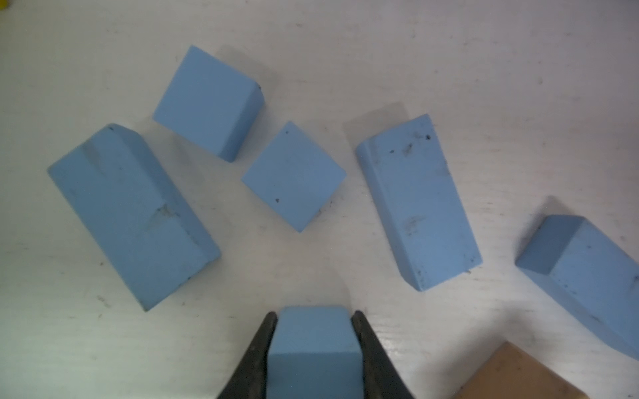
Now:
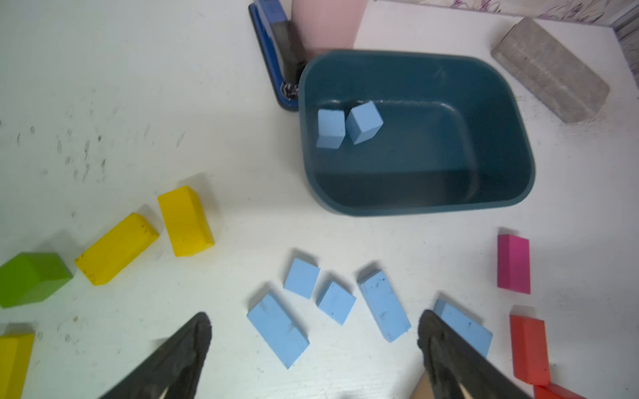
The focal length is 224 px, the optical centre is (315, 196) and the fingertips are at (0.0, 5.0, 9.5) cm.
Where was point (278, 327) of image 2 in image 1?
[129, 205]
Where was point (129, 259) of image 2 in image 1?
out of view
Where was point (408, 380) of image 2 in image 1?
[444, 373]
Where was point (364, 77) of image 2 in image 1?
out of view
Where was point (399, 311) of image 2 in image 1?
[457, 223]
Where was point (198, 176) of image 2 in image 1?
out of view
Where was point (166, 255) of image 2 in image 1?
out of view
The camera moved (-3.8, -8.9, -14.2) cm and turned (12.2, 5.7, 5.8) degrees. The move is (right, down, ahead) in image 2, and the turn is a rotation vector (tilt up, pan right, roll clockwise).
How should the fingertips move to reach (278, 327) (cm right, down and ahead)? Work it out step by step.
Same point in image 1: (129, 205)
Lens distortion: small
With the camera's turn undone = (129, 205) rotated by (-12.2, -5.7, -5.8) degrees = (83, 280)
Disparity in x = 83 − 278 = -195 px
Pixels from centre = 83 − 315 = -232 px
Depth = (focal length × move right − pixels from centre × move ahead) / disparity = (224 × (-3.8) − (-232) × (-14.2)) / (-195) = (-851.2 − 3294.4) / (-195) = -4145.6 / (-195) = 21.3 cm
Right of the camera ≈ -3.6 cm
Down from the camera ≈ 11.7 cm
From the fingertips = (right, down, depth) − fingertips = (-3.6, 11.7, 21.3) − (0.0, 5.0, 9.5) = (-3.6, 6.7, 11.8) cm
Between the fingers? no
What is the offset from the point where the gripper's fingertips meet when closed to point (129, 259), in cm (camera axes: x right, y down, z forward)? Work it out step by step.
Same point in image 1: out of view, so can't triangulate
Depth by eye ≈ 21.3 cm
Right of the camera ≈ -17.7 cm
Down from the camera ≈ 5.7 cm
From the fingertips = (right, down, depth) − fingertips = (-17.7, 5.7, 21.3) − (0.0, 5.0, 9.5) = (-17.7, 0.7, 11.8) cm
Between the fingers? no
